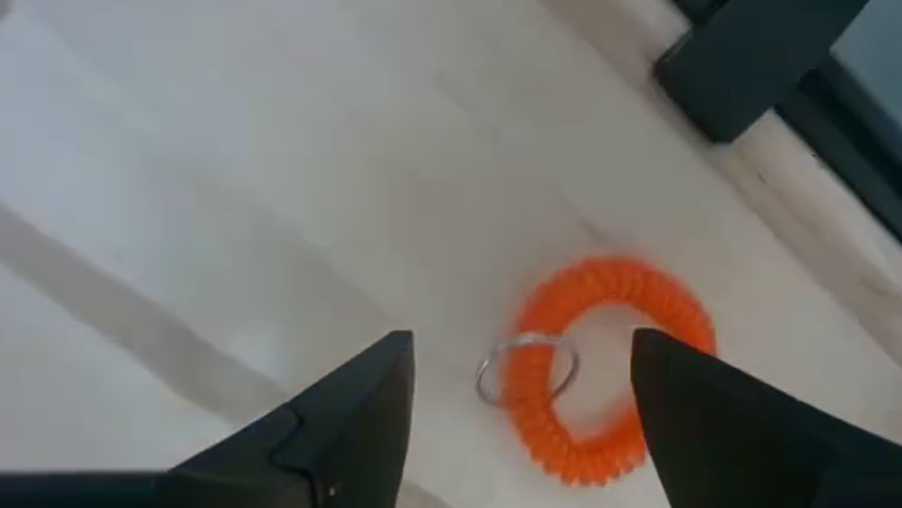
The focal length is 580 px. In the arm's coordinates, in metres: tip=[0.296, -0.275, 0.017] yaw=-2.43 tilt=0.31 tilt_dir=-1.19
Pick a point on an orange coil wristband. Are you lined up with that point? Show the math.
Orange coil wristband: at (609, 279)
Where the gripper would land: (508, 325)
Gap right in the picture ~ 0.024 m
Gap up in the picture ~ 0.011 m
Picture right, in the arm's axes = (cos(yaw), sin(yaw)) = (cos(-2.43), sin(-2.43)) = (-0.757, -0.653)
Picture up, in the arm's axes = (-sin(yaw), cos(yaw)) = (0.653, -0.757)
Move = gap right * picture right + gap up * picture up = 0.024 * (-0.757, -0.653) + 0.011 * (0.653, -0.757) = (-0.011, -0.024) m
Target = tip + move = (0.296, -0.275) + (-0.011, -0.024) = (0.285, -0.299) m
Length of the move = sqrt((-0.011)**2 + (-0.024)**2) = 0.026 m
Lined up (within 0.02 m)? 0.026 >= 0.02, so no
